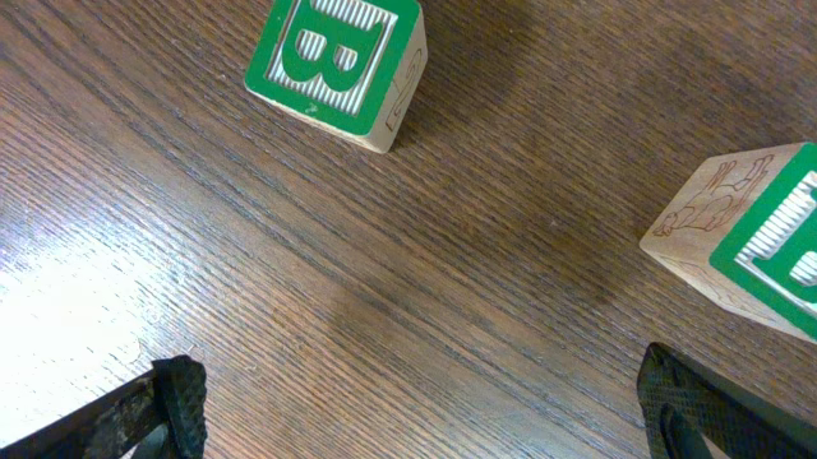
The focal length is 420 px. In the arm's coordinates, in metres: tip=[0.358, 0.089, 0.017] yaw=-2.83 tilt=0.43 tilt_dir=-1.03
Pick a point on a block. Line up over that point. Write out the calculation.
Block: at (341, 52)
Spot straight below the gripper: (416, 341)
Error right in the picture ≈ -0.015 m
Error up in the picture ≈ 0.073 m
Picture right, in the arm's axes = (cos(yaw), sin(yaw)) = (cos(-2.83), sin(-2.83)) = (-0.952, -0.307)
Picture up, in the arm's axes = (-sin(yaw), cos(yaw)) = (0.307, -0.952)
Move = error right × picture right + error up × picture up = -0.015 × (-0.952, -0.307) + 0.073 × (0.307, -0.952) = (0.037, -0.065) m
Goal = tip + move = (0.358, 0.089) + (0.037, -0.065) = (0.395, 0.024) m
Distance to move = √(0.037² + (-0.065)²) = 0.075 m
Lined up before the move (within 0.02 m)? 0.075 ≥ 0.02, so no
